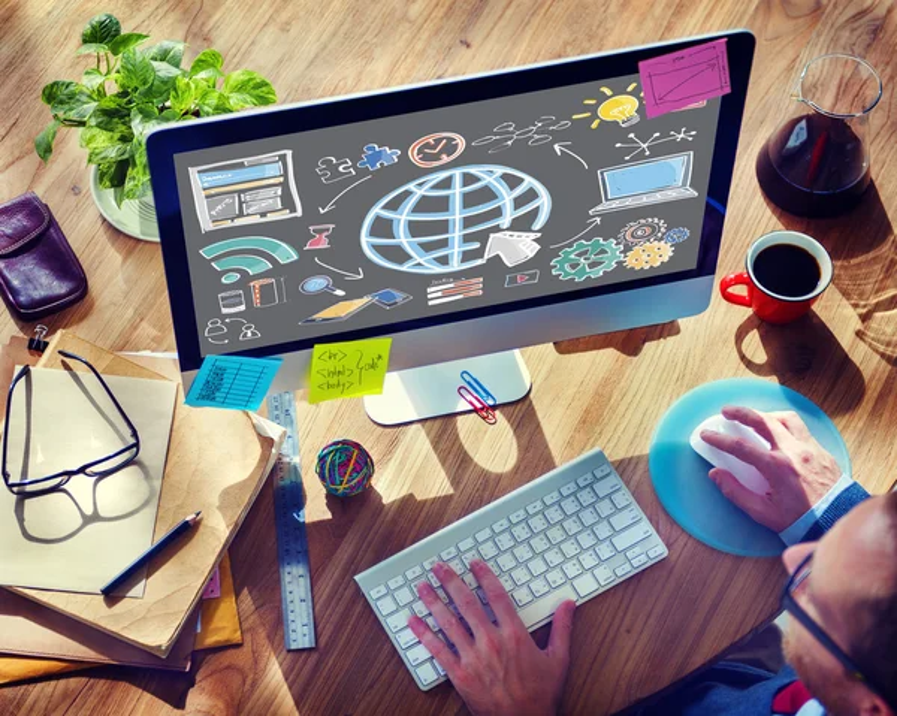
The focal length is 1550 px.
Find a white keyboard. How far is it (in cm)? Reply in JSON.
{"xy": [523, 555], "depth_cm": 137.8}
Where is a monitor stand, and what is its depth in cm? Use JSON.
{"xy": [444, 387], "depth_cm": 145.1}
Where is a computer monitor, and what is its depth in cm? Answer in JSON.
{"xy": [449, 214], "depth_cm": 123.5}
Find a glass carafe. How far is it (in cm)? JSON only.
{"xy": [822, 139], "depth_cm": 146.5}
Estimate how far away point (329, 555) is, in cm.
139.3
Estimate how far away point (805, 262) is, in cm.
144.5
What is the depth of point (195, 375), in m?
1.290
